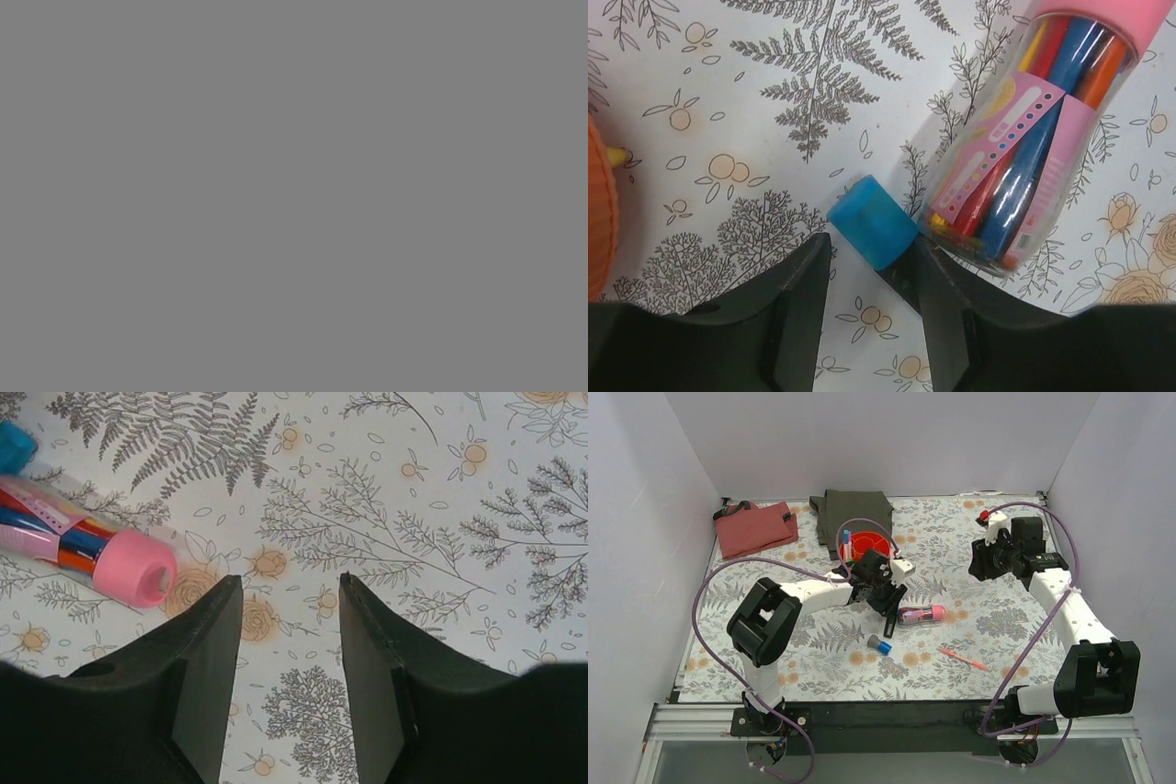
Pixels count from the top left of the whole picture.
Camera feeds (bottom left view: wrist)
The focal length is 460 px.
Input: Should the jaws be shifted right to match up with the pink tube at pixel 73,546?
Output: No.
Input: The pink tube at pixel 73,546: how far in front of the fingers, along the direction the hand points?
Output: Approx. 8.2 cm.
